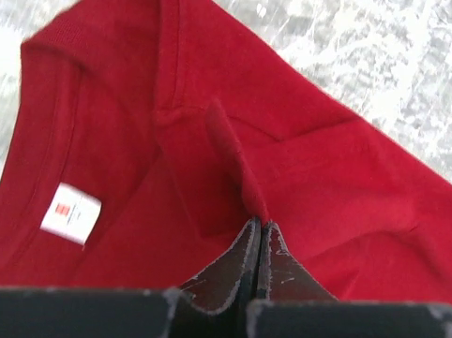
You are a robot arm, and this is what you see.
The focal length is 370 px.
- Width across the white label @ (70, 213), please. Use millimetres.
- Maybe 25 millimetres.
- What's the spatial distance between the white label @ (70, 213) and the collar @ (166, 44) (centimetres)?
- Around 11.1 centimetres.
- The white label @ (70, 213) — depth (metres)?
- 0.208 metres.
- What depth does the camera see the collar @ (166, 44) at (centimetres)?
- Looks like 21.1 centimetres.
